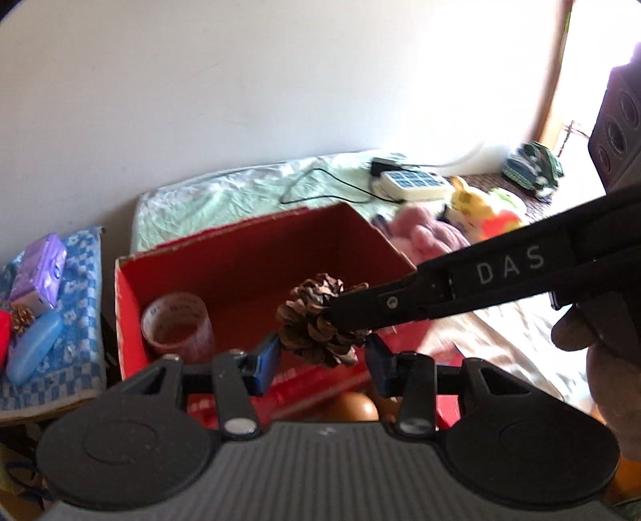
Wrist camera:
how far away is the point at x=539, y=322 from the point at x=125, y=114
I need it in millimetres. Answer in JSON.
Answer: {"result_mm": 891}
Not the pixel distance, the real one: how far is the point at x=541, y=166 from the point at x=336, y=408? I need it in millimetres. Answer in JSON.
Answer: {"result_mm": 1325}
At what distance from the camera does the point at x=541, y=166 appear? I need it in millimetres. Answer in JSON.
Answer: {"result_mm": 1018}
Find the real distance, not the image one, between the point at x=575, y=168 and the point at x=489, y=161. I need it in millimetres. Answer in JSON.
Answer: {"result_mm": 776}
